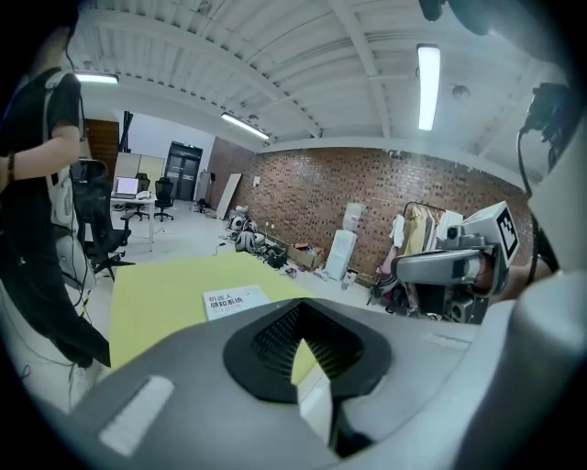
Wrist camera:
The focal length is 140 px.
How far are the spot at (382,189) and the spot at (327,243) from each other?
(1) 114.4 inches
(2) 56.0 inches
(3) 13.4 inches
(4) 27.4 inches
(2) 56.0 inches

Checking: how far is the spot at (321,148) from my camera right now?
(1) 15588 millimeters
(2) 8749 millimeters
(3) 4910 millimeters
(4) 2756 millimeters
(4) 2756 millimeters

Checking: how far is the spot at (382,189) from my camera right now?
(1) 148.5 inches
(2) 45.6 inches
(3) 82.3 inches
(3) 82.3 inches

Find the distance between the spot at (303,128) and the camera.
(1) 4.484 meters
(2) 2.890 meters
(2) 2.890 meters

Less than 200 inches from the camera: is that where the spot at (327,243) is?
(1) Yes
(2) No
(1) Yes

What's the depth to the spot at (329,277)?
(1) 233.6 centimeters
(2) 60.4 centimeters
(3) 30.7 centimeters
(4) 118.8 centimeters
(1) 233.6 centimeters

